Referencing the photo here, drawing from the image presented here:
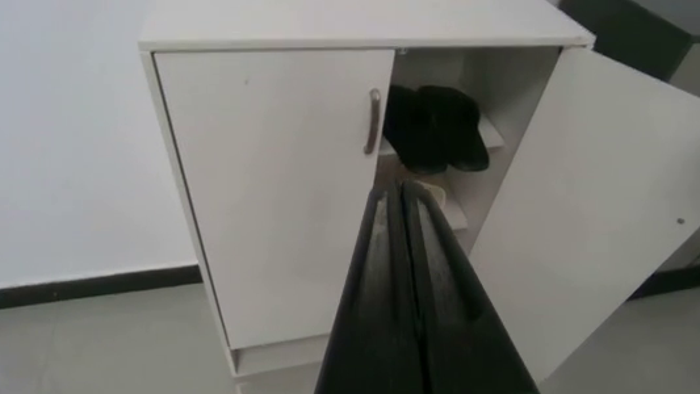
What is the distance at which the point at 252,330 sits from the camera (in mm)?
649

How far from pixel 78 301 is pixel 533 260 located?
32.62 inches

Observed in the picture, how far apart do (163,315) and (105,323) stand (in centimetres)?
10.2

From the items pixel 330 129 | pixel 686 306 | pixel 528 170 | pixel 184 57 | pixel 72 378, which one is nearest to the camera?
pixel 184 57

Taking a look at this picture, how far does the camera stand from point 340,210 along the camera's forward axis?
0.50m

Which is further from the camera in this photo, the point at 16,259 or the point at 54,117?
the point at 16,259

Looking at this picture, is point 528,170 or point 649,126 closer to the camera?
point 649,126

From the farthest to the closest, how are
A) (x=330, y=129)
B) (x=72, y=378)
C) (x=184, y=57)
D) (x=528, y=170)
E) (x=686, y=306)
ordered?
(x=686, y=306) → (x=72, y=378) → (x=528, y=170) → (x=330, y=129) → (x=184, y=57)

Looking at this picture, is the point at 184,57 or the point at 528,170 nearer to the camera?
the point at 184,57

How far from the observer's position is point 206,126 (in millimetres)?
378

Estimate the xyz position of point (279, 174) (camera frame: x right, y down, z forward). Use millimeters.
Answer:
(-71, -23, 437)

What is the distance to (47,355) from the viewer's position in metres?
0.77

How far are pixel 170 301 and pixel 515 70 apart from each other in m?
0.74

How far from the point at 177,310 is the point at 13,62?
49.9 centimetres

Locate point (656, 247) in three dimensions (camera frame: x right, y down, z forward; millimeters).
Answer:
(320, 53, 439)

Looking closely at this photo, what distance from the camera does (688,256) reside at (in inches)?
34.20

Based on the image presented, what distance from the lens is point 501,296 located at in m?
0.65

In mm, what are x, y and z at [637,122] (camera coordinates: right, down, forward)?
(275, -71, 405)

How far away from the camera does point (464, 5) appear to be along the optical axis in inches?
17.16

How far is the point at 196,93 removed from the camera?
0.35 m

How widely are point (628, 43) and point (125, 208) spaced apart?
772 millimetres

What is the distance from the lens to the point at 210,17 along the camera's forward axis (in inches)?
13.84

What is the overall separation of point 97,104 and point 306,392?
1.858ft
